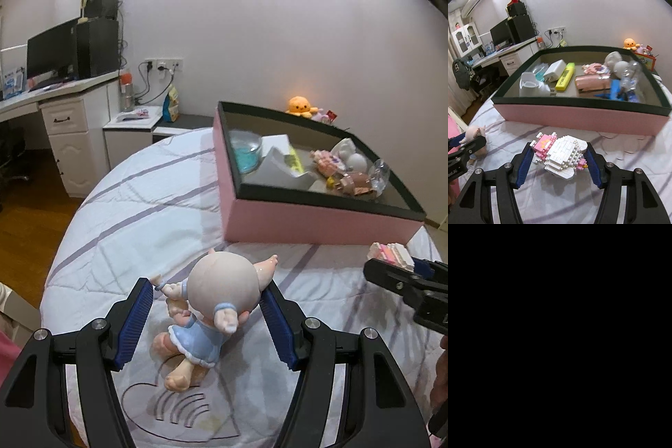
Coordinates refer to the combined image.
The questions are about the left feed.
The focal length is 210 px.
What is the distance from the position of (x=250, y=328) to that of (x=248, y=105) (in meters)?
0.32

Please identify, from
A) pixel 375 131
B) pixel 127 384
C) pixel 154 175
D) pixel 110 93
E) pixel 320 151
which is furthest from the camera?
pixel 375 131

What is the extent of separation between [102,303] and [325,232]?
195 mm

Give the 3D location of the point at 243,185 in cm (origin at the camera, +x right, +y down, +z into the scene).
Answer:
(1.4, -2.7, 14.6)

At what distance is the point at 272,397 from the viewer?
9.7cm

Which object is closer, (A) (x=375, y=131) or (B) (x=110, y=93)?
(B) (x=110, y=93)

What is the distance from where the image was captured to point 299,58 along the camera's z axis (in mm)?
964

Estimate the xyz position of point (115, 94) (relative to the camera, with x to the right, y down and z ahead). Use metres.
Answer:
(-0.626, -0.788, 0.978)

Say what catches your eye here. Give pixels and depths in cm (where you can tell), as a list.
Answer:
- desk (37, 100)
- pig-eared doll figurine (208, 311): 9.1 cm
- model (389, 254)

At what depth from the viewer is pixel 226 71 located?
1.07 metres

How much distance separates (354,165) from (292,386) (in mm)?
319

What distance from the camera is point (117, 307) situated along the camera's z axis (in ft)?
0.26

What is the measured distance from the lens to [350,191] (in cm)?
21.2

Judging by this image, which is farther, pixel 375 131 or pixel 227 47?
pixel 375 131

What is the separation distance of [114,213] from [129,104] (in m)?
1.28

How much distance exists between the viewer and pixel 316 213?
0.546 feet

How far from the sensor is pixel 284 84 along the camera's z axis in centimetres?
110.5

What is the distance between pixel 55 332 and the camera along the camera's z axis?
0.10 meters
